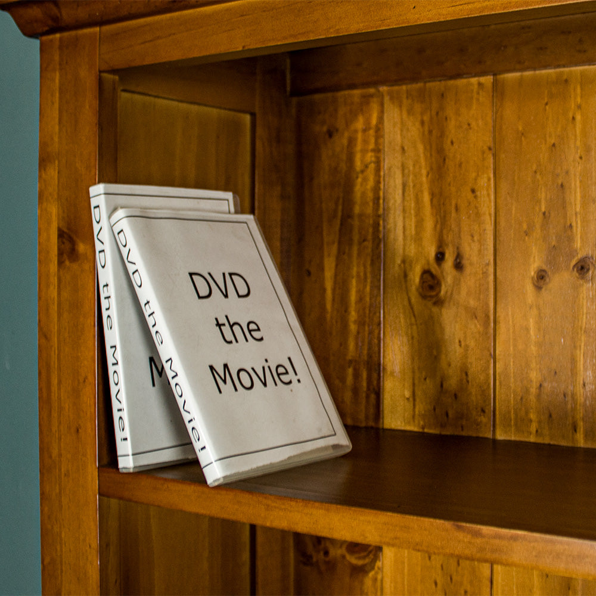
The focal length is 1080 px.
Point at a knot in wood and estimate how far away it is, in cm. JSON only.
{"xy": [67, 247], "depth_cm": 71.5}
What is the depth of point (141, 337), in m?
0.697
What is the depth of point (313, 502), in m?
0.625
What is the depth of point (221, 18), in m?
0.660
